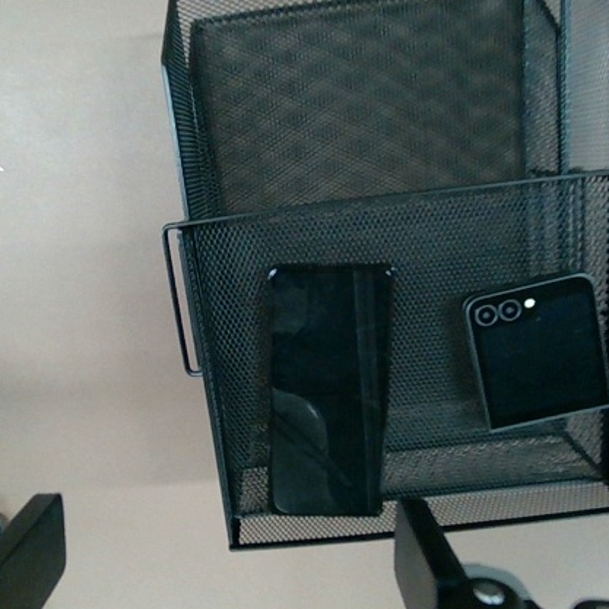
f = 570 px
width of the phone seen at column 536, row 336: 0.072 meters
